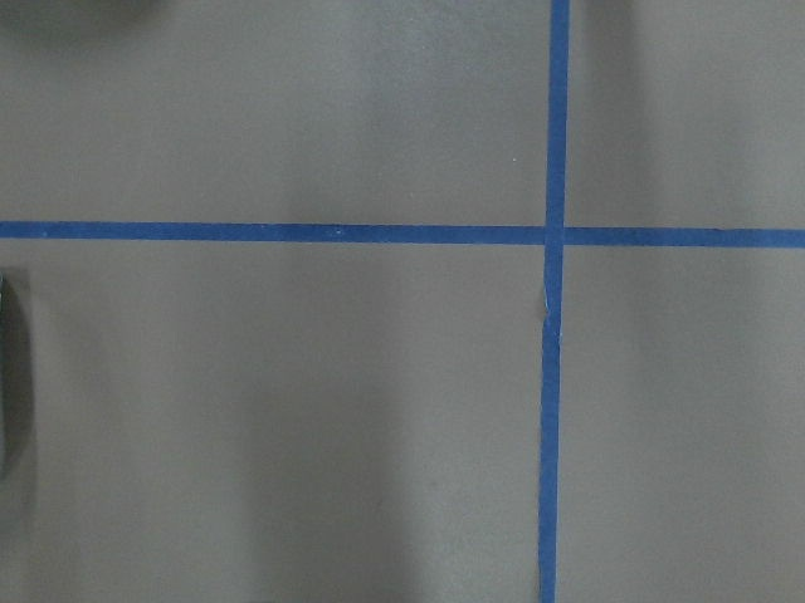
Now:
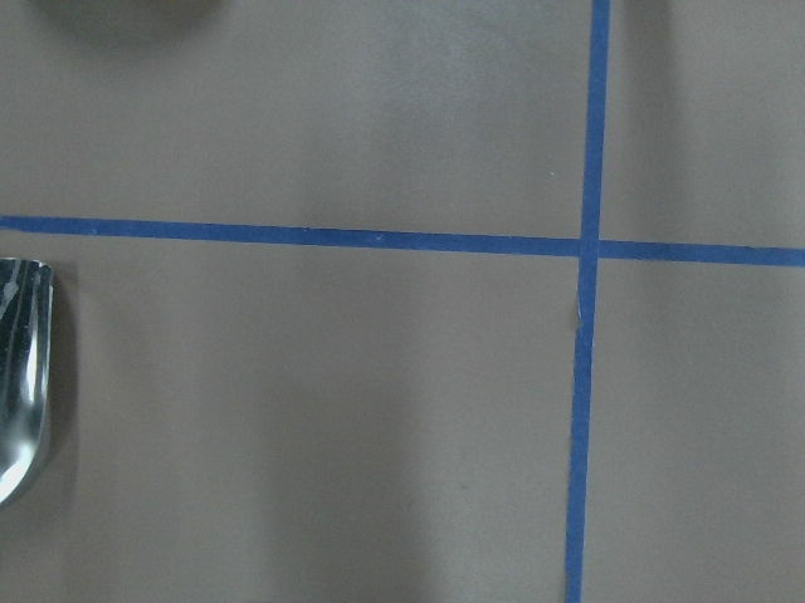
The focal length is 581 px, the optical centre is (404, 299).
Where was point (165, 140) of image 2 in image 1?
[114, 136]
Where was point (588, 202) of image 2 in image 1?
[552, 189]
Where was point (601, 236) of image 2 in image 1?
[566, 223]
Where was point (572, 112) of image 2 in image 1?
[534, 96]
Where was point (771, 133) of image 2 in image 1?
[737, 112]
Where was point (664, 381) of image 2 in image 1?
[634, 369]
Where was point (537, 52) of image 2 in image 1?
[496, 34]
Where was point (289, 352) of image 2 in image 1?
[251, 352]
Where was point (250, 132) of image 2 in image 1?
[203, 126]
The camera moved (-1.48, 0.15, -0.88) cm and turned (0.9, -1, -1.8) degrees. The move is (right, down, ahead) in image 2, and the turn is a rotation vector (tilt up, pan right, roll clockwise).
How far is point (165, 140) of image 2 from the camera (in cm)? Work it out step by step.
In image 1: (114, 136)
Lens distortion: small
With the camera's turn undone = (114, 136) rotated by (-0.9, 1, 1.8) degrees = (133, 138)
Shift in x = 133 − 165 = -32 px
Pixels from centre = 133 − 404 = -271 px
Depth = (focal length × move right − pixels from centre × move ahead) ÷ shift = (581 × (-1.48) − (-271) × (-0.88)) ÷ (-32) = (-859.88 − 238.48) ÷ (-32) = -1098.36 ÷ (-32) = 34.3 cm
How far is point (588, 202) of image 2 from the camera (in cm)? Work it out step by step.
In image 1: (552, 189)
Lens distortion: small
With the camera's turn undone = (552, 189) rotated by (-0.9, 1, 1.8) degrees = (566, 203)
Shift in x = 566 − 588 = -22 px
Pixels from centre = 566 − 404 = 162 px
Depth = (focal length × move right − pixels from centre × move ahead) ÷ shift = (581 × (-1.48) − 162 × (-0.88)) ÷ (-22) = (-859.88 − (-142.56)) ÷ (-22) = -717.32 ÷ (-22) = 32.6 cm
